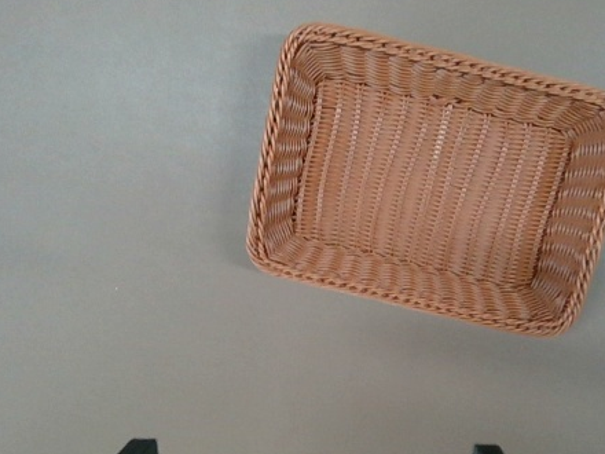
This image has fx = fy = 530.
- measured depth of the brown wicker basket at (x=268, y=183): 54 centimeters
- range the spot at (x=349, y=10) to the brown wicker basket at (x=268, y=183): 20 centimeters
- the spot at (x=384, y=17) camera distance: 56 centimeters
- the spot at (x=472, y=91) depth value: 53 centimeters
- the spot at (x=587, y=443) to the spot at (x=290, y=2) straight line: 60 centimeters
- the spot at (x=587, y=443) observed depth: 58 centimeters
